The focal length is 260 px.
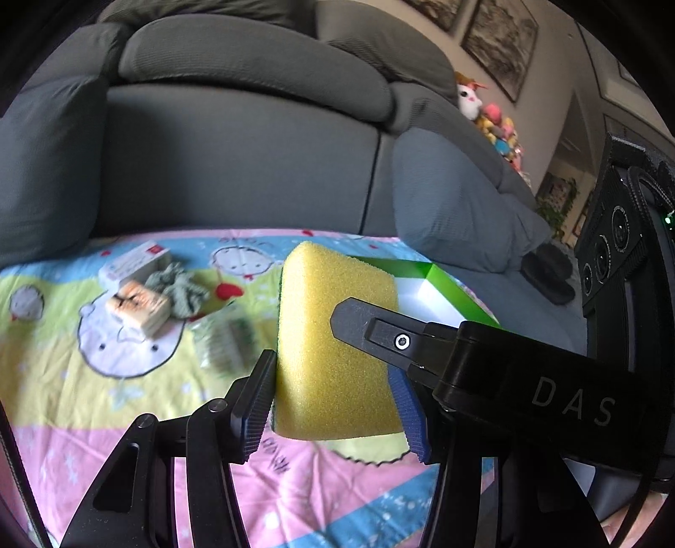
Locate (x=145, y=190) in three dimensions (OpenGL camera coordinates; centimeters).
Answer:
(-39.6, 18.0, -41.3)

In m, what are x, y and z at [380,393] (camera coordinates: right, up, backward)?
(0.020, -0.055, -0.109)

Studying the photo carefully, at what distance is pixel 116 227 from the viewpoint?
396 mm

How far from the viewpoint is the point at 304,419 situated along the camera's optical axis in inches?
3.67

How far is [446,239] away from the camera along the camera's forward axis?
0.613m

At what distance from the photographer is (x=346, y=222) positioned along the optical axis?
0.709 meters

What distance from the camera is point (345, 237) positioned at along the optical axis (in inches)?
23.47

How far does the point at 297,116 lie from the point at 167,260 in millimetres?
436

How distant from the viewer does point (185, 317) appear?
253 millimetres

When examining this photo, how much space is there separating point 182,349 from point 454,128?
35.94 inches

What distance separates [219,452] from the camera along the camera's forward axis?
0.170 feet

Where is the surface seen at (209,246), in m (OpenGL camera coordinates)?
(-0.222, 0.049, -0.412)

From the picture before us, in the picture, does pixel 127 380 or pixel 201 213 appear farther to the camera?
pixel 201 213

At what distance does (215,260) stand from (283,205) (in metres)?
0.269

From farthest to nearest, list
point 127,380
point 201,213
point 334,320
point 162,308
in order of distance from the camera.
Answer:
point 201,213, point 162,308, point 127,380, point 334,320

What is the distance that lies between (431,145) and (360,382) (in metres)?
0.640

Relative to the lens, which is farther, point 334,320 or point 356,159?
point 356,159

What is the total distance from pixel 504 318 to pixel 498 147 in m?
0.964

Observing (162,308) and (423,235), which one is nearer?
(162,308)

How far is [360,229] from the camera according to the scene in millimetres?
749

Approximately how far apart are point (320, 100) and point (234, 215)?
341 mm

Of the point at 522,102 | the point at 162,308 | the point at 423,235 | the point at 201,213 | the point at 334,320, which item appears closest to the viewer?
the point at 334,320

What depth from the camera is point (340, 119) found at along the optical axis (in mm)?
586
